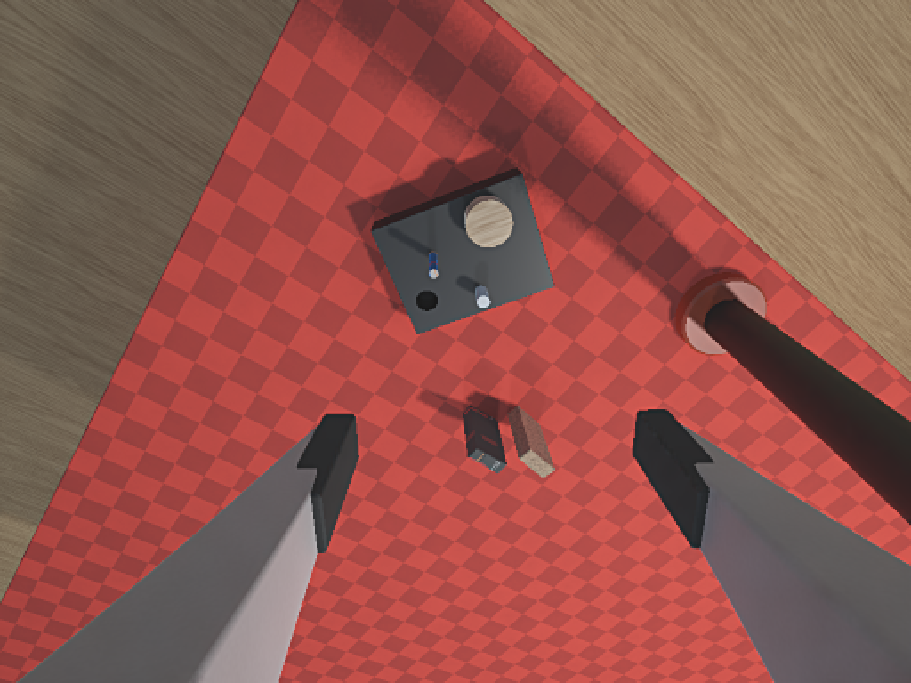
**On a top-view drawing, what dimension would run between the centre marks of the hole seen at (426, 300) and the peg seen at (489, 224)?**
About 96 mm.

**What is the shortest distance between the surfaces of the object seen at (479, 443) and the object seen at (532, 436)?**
About 14 mm.

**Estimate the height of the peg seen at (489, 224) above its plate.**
About 21 mm.

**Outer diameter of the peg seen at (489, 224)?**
About 41 mm.

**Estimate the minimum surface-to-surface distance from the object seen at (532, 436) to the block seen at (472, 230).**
About 144 mm.

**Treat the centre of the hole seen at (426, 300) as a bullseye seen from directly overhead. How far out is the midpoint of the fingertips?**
About 105 mm.

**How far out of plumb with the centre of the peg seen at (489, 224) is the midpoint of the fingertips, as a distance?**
About 43 mm.

